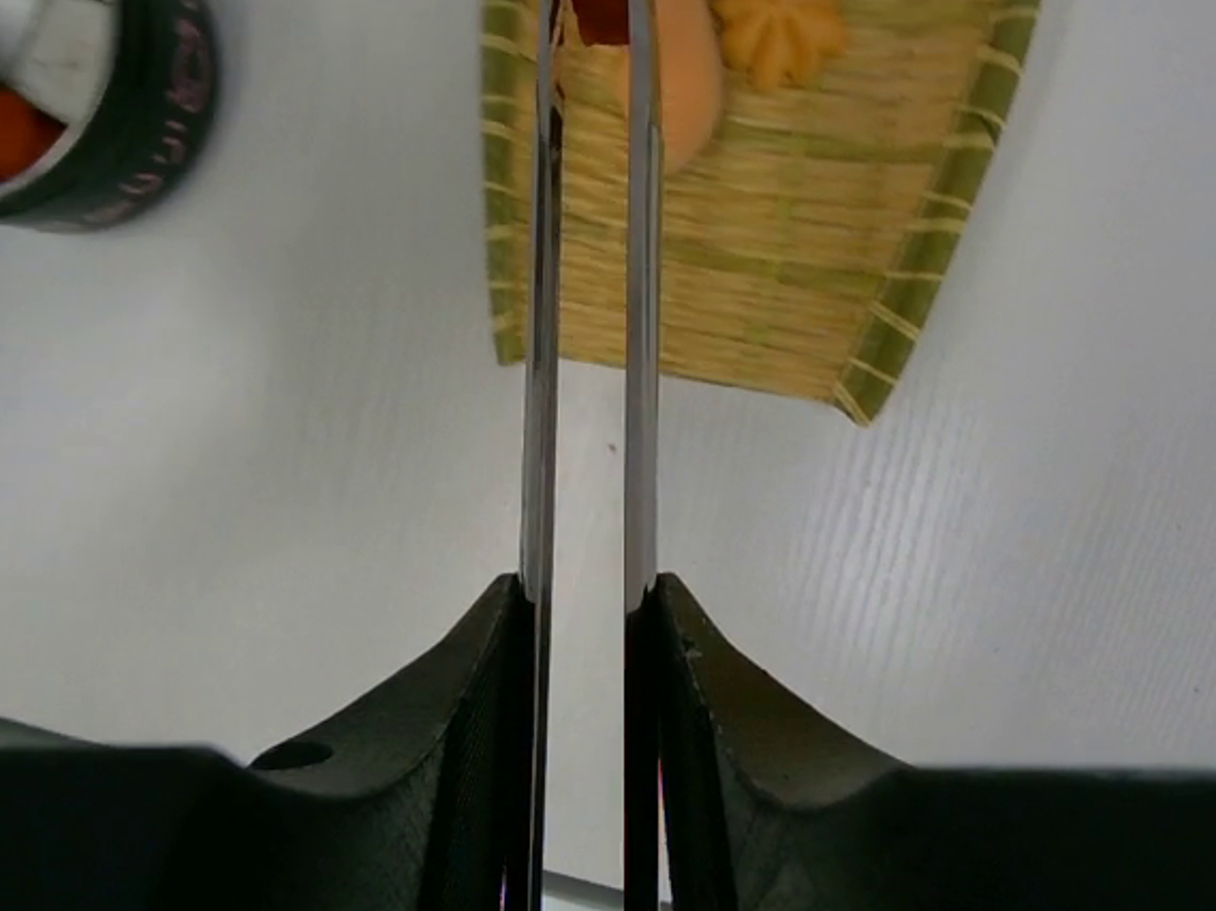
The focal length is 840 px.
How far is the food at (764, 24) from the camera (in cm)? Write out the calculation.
Real size ≈ 3.8 cm
Edge pixels: (722, 31), (838, 12)
Size in pixels = √((838 − 722)² + (31 − 12)²) = 118 px
Depth = focal length × real size ÷ size in pixels = 840 × 3.8 ÷ 118 = 27.1 cm
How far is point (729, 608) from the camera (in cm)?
31.1
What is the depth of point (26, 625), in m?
0.335
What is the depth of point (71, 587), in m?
0.331
